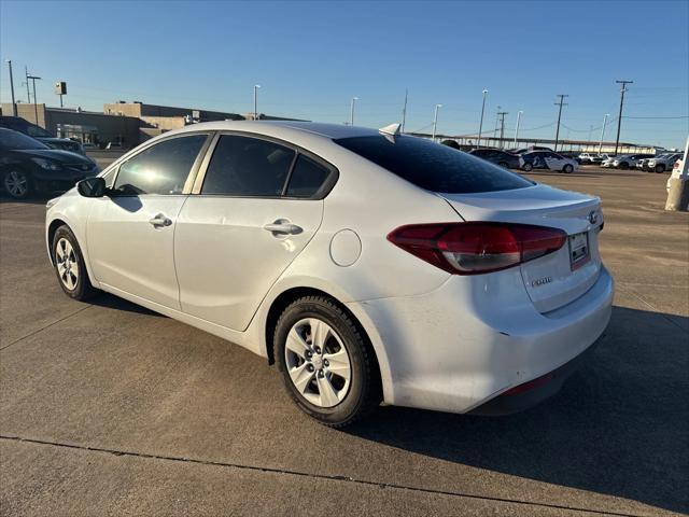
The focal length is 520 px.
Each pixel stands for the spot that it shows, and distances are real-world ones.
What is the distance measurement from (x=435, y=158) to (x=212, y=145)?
1.51 m

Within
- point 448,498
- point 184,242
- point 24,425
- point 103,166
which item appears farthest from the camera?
point 103,166

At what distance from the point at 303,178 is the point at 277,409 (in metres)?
1.39

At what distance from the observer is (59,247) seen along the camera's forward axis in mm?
4855

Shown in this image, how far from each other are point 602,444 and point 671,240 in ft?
26.1

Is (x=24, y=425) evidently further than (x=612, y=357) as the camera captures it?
No

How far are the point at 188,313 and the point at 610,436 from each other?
2.74 metres

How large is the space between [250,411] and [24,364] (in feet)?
5.75

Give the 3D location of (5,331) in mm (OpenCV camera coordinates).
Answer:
(-2722, 584, 4172)

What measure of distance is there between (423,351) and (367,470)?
68cm

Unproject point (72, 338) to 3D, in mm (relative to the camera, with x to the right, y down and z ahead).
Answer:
(-2120, 626, 4047)

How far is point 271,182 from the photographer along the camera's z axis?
10.3 ft

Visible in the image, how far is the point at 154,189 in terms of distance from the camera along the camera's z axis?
3844 millimetres

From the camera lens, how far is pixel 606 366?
3770mm

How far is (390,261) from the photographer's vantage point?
2.49m

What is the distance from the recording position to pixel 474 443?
9.37 feet

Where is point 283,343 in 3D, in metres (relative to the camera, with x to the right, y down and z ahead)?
(-0.35, 0.49, 2.99)

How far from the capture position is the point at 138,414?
3043 millimetres

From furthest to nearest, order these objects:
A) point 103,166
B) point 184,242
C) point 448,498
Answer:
point 103,166 → point 184,242 → point 448,498

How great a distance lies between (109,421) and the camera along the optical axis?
9.71ft

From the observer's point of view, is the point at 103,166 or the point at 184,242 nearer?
the point at 184,242

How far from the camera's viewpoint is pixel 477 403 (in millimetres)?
2428

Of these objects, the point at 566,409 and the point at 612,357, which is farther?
the point at 612,357
